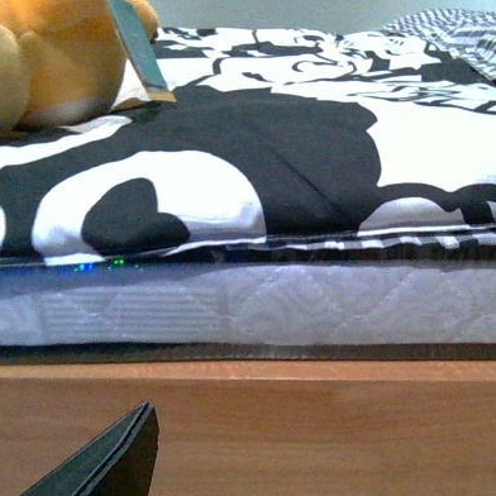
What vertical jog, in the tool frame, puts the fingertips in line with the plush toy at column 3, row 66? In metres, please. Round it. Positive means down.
-0.05
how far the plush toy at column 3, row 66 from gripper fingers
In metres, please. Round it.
0.30
